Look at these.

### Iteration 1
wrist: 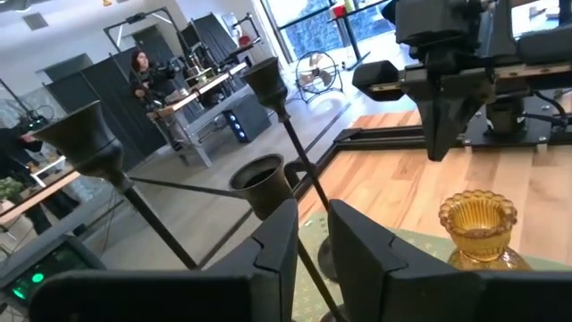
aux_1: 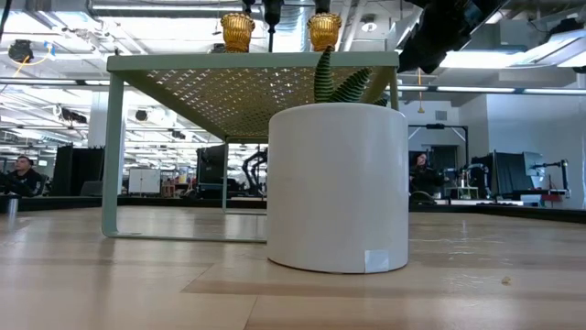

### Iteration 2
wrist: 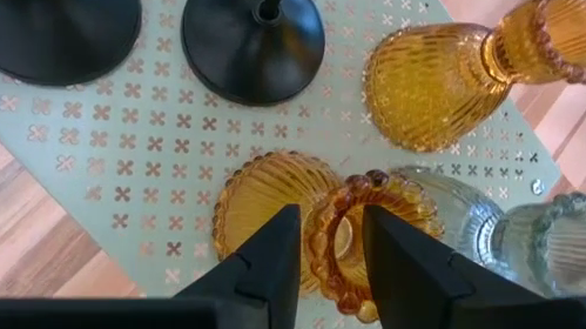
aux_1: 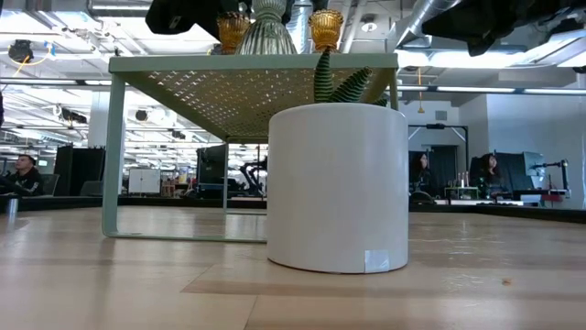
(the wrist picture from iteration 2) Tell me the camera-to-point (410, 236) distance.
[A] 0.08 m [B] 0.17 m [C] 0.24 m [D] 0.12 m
A
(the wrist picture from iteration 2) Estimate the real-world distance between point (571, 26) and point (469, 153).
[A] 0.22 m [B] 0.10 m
B
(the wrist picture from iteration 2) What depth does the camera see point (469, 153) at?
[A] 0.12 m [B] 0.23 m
B
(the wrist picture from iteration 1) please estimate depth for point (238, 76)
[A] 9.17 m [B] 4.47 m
B
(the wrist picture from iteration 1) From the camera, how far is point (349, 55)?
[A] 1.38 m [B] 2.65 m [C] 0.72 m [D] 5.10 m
D
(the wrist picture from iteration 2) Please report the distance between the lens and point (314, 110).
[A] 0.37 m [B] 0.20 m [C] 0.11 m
B
